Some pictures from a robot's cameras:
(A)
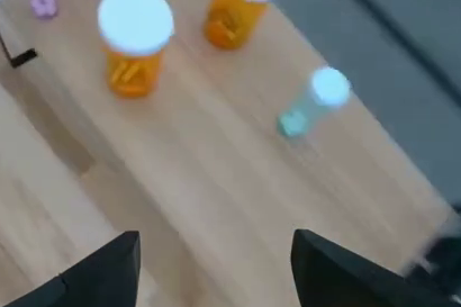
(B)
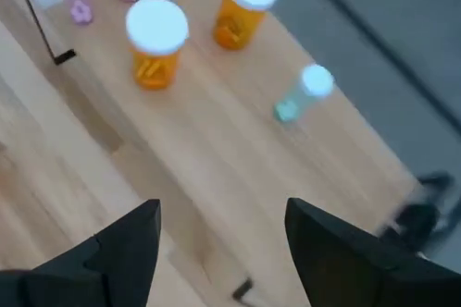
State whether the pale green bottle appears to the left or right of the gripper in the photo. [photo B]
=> right
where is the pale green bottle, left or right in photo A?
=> right
